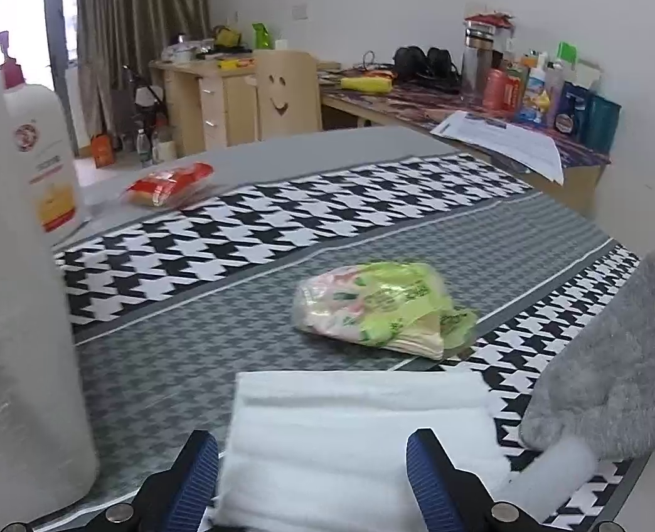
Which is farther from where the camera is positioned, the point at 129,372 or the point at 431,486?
the point at 129,372

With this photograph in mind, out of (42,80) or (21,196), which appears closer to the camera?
(21,196)

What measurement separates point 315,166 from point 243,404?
0.990ft

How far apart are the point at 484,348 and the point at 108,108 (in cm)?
336.7

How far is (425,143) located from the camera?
524 millimetres

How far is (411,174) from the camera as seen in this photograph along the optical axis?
41.6 cm

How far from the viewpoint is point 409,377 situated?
176 mm

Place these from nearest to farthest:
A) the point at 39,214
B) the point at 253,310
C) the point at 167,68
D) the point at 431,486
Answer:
the point at 431,486
the point at 253,310
the point at 39,214
the point at 167,68

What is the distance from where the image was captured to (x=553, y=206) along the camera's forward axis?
0.39m

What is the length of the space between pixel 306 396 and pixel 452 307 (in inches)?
3.44

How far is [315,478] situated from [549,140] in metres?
0.82

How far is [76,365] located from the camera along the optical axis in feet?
0.55

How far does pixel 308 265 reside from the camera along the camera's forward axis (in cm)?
25.6

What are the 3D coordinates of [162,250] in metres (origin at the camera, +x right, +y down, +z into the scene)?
(-0.121, -0.015, 0.269)

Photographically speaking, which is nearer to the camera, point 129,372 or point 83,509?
point 83,509

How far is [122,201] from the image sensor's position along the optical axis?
0.34 meters

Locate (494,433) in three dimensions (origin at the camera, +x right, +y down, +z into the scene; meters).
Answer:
(0.079, 0.074, 0.154)

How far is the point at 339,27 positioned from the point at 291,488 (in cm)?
187.1

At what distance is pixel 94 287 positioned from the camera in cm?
23.1

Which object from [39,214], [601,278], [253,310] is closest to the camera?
[253,310]

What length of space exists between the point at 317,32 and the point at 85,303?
75.47 inches

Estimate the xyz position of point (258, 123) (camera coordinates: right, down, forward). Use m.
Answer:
(-0.217, -0.476, 1.199)

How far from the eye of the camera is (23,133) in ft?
0.72
